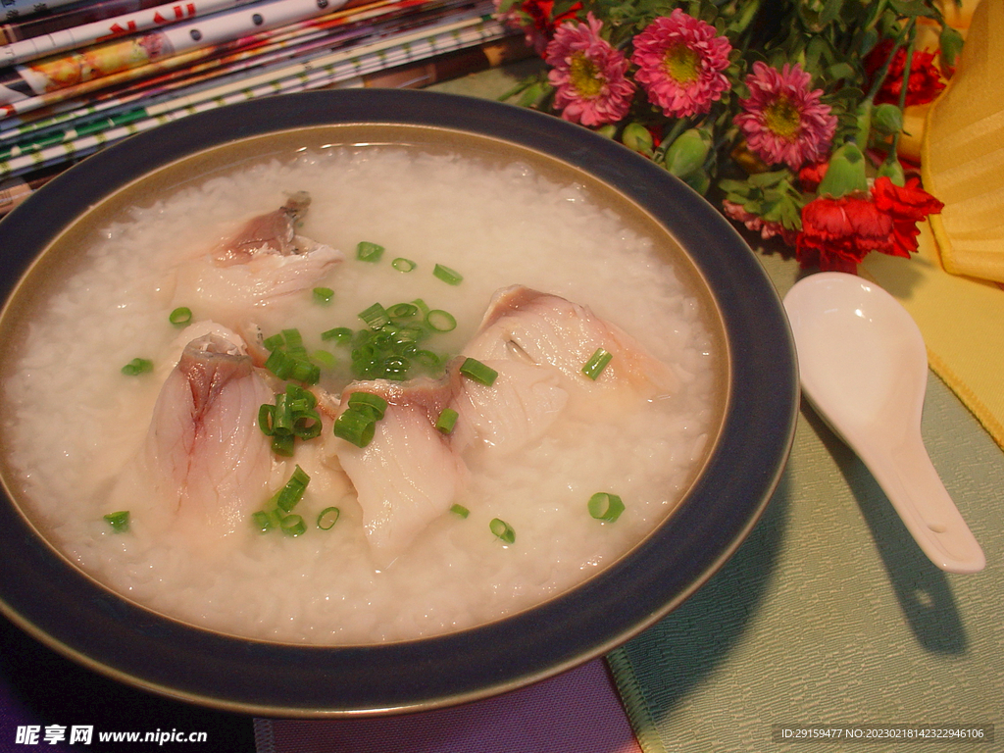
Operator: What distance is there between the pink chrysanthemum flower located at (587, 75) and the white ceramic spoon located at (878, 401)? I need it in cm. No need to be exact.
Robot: roughly 19 centimetres
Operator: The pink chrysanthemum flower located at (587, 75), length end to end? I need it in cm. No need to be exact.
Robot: roughly 5 centimetres
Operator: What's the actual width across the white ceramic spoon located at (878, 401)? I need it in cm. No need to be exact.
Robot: roughly 4 centimetres
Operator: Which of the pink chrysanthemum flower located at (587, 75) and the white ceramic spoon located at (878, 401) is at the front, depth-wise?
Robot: the white ceramic spoon
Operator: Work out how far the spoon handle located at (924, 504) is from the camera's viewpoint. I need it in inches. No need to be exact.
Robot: roughly 12 inches
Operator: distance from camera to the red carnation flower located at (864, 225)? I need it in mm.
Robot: roughly 372 millimetres
